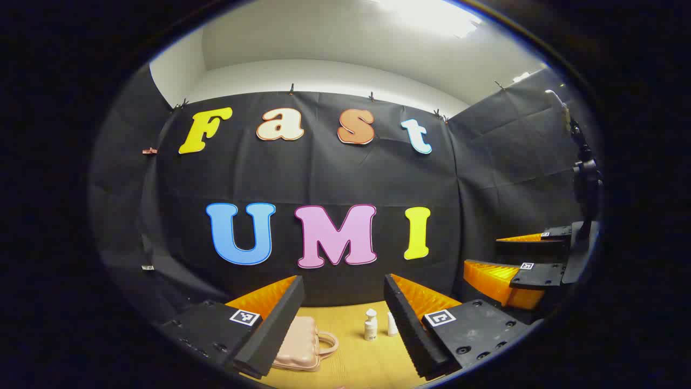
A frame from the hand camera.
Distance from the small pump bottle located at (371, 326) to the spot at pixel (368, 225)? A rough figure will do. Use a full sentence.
The Euclidean distance from the spot at pixel (368, 225) to the small pump bottle located at (371, 326) measures 513 mm.
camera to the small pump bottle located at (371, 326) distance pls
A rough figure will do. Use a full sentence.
In this image, the depth of the small pump bottle located at (371, 326) is roughly 446 mm.
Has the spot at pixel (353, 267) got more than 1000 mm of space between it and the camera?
no
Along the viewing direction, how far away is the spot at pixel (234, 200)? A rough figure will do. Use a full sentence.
In this image, the depth of the spot at pixel (234, 200) is roughly 681 mm.
